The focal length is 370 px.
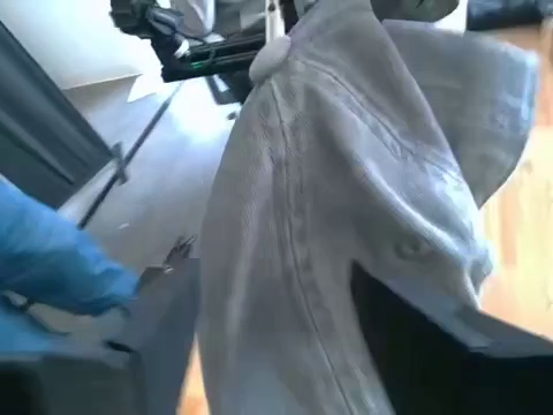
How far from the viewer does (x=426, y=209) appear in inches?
4.35

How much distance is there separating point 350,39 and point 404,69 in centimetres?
1.9

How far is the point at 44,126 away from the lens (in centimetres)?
183.9

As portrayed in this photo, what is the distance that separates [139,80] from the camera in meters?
2.901

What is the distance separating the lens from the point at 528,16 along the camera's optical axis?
18.29 inches

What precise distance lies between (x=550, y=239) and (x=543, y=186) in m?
0.054

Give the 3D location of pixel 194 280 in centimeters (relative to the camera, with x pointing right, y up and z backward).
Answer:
(-2.1, -1.8, -9.1)

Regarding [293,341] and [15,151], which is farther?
[15,151]

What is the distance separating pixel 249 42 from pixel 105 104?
2.597m

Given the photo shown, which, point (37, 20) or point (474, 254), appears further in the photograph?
point (37, 20)

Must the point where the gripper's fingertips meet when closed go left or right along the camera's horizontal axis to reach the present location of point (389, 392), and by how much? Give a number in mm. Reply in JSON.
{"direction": "right", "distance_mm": 25}

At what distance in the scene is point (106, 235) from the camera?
5.826 feet

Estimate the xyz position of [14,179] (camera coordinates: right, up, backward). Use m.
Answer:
(-1.353, 0.146, -1.789)

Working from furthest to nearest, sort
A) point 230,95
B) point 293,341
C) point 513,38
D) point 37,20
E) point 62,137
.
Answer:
point 37,20, point 62,137, point 230,95, point 513,38, point 293,341

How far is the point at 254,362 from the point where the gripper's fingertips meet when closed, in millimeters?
29

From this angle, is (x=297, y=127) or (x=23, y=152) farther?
(x=23, y=152)

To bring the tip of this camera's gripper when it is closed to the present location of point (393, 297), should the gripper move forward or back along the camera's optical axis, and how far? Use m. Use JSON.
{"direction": "back", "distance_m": 0.026}

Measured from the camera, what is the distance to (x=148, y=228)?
5.572ft

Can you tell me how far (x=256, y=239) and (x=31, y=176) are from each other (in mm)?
2183

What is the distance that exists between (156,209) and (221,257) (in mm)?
1761

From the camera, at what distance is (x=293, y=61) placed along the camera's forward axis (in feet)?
0.373

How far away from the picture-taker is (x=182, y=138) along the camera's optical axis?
210.1cm

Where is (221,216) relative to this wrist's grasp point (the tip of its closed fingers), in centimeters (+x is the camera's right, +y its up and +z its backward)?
(-1.8, 1.6, -0.1)

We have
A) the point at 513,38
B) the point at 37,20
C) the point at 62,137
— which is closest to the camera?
the point at 513,38

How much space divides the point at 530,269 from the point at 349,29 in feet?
0.861

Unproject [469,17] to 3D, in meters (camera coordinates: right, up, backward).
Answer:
(0.245, 0.243, -0.493)

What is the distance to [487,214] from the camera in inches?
13.01
